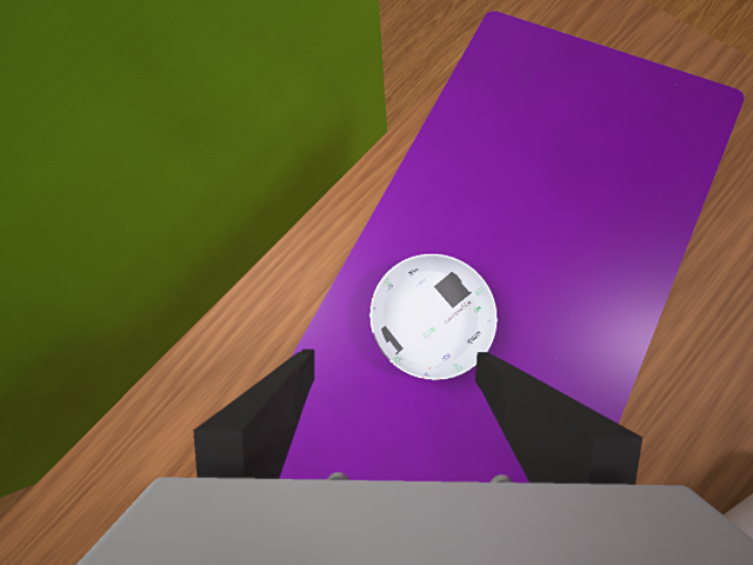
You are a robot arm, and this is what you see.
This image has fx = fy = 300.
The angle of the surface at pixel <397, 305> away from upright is 90 degrees.
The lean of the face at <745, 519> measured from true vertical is 2 degrees.
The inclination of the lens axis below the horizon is 78 degrees.
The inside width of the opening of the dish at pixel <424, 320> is 10.9cm.
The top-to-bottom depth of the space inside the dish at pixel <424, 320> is 2.3cm.
